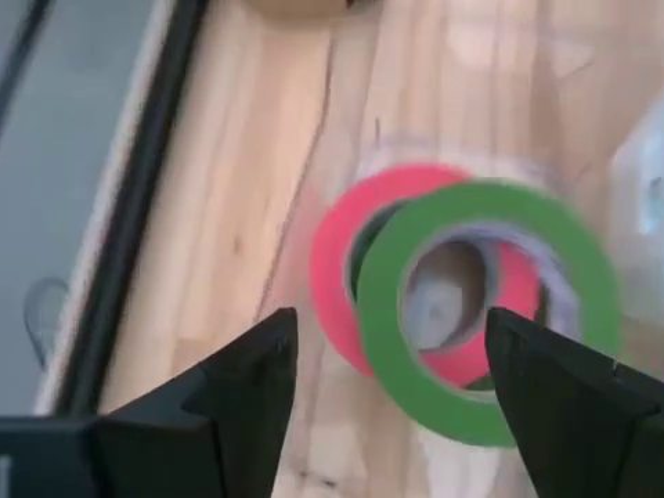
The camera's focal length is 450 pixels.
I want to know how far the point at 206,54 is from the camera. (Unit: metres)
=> around 0.341 metres
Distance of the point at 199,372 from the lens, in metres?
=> around 0.072 metres
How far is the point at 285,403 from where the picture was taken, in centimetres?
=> around 9.1 centimetres
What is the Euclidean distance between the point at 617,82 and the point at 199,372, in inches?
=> around 13.3 inches
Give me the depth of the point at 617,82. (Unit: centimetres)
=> around 29.5 centimetres
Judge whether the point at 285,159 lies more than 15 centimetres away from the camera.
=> yes
